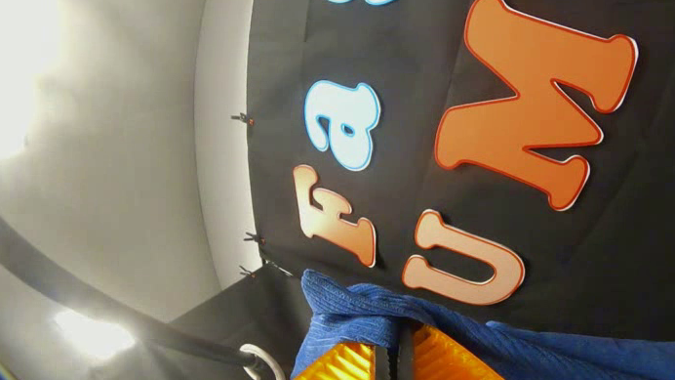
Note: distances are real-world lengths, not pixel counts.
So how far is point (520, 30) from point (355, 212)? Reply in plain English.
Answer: roughly 63.5 cm
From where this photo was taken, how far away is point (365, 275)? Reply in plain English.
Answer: The camera is 90.5 cm from point (365, 275).
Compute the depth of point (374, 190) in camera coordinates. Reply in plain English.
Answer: Around 78.0 cm.
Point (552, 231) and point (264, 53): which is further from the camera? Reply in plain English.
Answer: point (264, 53)
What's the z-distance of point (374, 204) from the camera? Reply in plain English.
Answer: It's about 79.5 cm away.
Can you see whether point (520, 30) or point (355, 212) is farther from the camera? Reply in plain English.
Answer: Farther: point (355, 212)
